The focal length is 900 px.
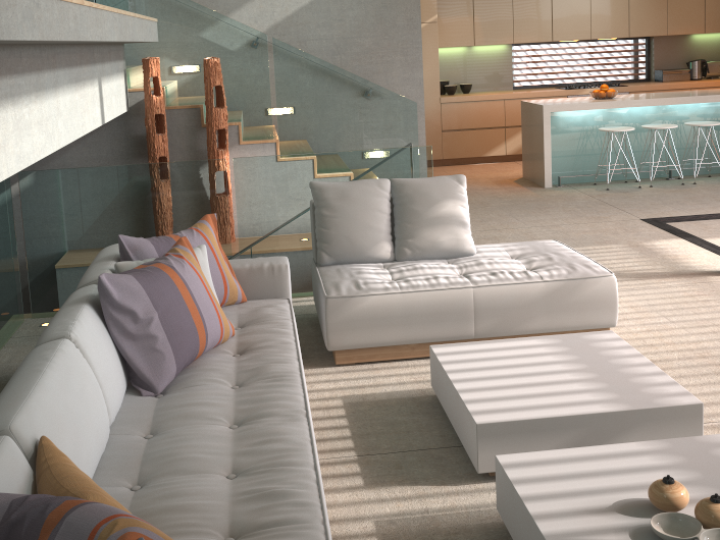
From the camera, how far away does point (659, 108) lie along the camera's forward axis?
9874 mm

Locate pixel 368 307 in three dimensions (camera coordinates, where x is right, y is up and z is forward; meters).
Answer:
(0.04, -0.19, 4.77)

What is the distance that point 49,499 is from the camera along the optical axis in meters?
2.04

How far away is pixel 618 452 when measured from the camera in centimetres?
326

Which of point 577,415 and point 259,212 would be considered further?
point 259,212

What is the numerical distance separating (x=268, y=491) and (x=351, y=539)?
25.4 inches

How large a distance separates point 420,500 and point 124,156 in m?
5.17

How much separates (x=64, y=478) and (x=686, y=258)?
17.8 feet

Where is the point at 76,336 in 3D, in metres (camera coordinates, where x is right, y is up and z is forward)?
(-0.99, -0.23, 3.19)

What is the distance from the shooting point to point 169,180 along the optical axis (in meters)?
5.85

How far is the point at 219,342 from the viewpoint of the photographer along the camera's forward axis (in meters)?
4.01

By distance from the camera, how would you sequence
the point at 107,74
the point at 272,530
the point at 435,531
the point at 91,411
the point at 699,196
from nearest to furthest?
the point at 272,530
the point at 91,411
the point at 435,531
the point at 107,74
the point at 699,196

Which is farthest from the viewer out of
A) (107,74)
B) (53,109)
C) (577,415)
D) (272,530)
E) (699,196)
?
(699,196)

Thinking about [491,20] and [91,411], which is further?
[491,20]

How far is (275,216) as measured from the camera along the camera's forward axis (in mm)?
5994

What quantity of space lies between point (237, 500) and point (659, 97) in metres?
8.35

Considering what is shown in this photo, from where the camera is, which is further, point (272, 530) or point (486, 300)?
point (486, 300)

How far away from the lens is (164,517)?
2.65 metres

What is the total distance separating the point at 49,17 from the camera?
344 cm

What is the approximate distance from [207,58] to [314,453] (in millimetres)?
5187

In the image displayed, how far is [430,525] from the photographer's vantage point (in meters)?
3.34

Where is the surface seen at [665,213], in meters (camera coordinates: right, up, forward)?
(2.76, 0.52, 8.22)

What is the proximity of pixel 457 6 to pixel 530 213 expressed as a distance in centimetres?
408
